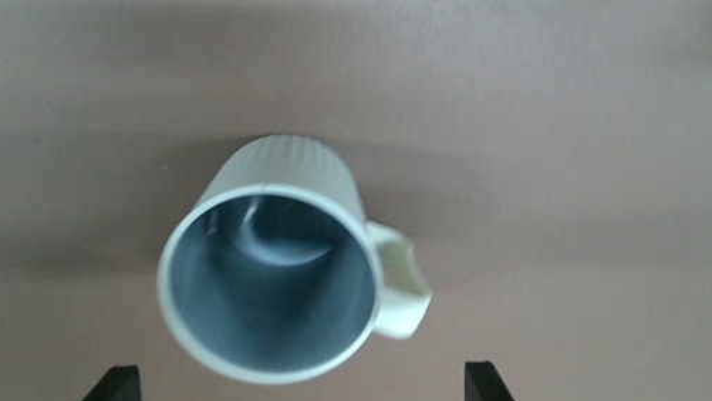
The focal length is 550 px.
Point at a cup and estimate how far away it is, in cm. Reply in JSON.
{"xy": [279, 276], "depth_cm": 27.6}
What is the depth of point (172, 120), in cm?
27.2
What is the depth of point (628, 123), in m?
0.282
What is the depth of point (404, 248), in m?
0.289
